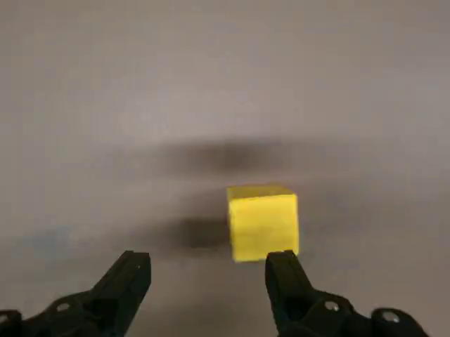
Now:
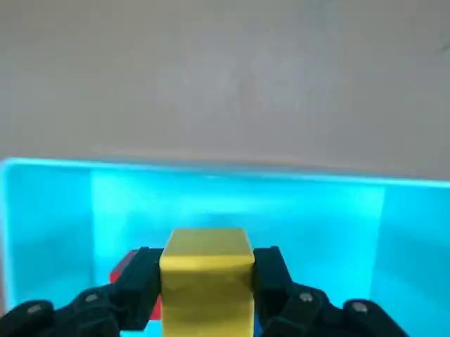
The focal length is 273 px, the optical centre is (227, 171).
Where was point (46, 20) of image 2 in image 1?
out of view
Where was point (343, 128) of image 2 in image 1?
out of view
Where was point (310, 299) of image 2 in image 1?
on the gripper
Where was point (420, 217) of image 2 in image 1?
out of view
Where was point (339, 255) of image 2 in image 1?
out of view
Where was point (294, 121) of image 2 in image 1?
out of view
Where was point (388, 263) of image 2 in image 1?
out of view
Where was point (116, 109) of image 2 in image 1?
out of view
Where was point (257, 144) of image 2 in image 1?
out of view
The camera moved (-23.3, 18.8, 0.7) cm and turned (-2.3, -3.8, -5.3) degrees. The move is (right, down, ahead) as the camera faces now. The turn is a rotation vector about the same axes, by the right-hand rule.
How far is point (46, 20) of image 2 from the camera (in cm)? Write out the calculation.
Match in image 1: out of view, so can't triangulate
Depth by eye ≈ 25.8 cm
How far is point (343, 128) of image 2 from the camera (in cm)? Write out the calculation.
Match in image 1: out of view, so can't triangulate
Depth by eye ≈ 26.6 cm
